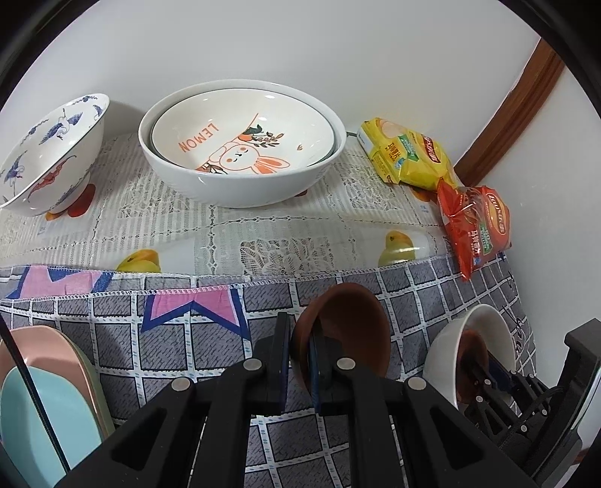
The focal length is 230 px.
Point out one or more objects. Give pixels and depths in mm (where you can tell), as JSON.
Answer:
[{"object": "plain white wall", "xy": [301, 49]}, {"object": "checked cloth", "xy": [188, 357], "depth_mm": 139}, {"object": "LEMON bowl", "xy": [240, 139], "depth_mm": 237}]

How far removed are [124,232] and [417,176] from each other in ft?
1.12

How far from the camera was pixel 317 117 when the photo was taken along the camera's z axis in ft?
0.72

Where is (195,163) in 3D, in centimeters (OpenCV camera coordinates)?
(-10.4, -10.1, 20.6)

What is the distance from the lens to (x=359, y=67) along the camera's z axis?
0.758 ft

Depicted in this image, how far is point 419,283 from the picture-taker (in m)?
0.22

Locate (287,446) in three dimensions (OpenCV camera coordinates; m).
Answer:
(-0.007, 0.133, 0.126)

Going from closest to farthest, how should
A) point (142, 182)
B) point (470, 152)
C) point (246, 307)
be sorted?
point (246, 307), point (142, 182), point (470, 152)

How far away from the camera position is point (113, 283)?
13.6cm

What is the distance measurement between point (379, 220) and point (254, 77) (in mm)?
242

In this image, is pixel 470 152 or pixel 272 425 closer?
pixel 272 425

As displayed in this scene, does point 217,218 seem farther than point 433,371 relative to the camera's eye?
Yes

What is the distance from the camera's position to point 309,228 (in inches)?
8.19

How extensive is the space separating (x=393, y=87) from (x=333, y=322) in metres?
0.36

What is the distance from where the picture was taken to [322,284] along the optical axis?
19.0cm

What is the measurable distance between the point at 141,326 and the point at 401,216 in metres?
0.29

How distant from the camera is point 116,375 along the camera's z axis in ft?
0.37

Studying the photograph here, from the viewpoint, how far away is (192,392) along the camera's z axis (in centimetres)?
6.2
